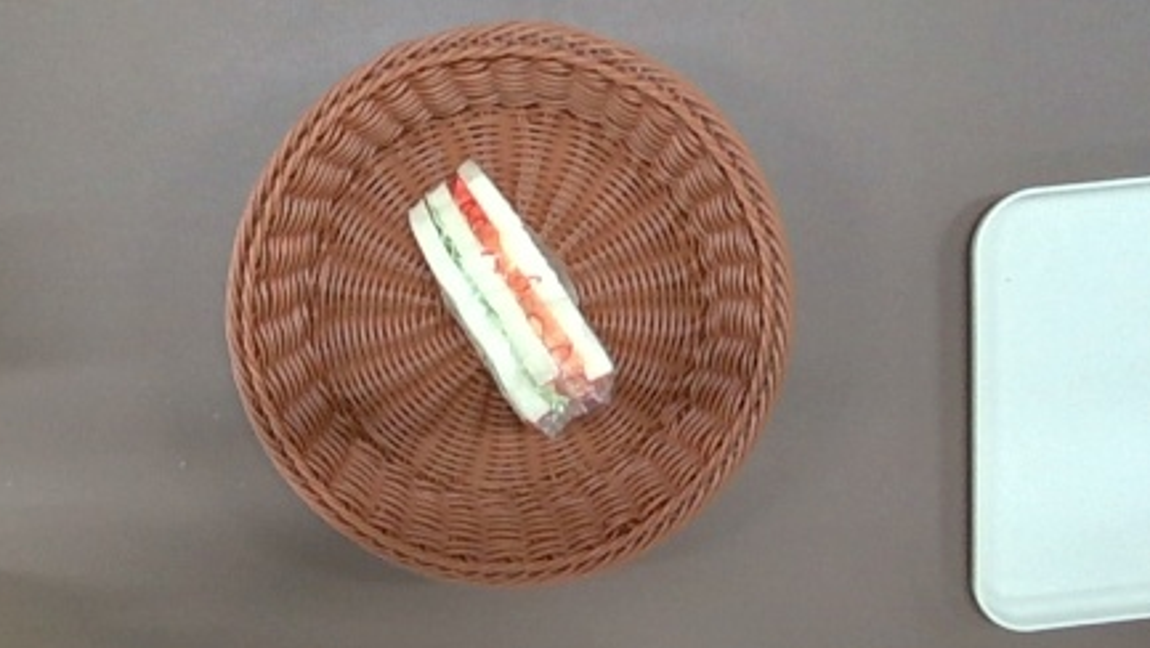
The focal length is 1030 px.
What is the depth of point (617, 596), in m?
0.627
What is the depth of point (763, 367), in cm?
54.3
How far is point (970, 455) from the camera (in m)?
0.611
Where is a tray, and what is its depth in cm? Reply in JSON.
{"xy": [1143, 306], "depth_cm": 59.3}
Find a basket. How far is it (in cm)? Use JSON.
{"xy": [375, 407], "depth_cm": 59.0}
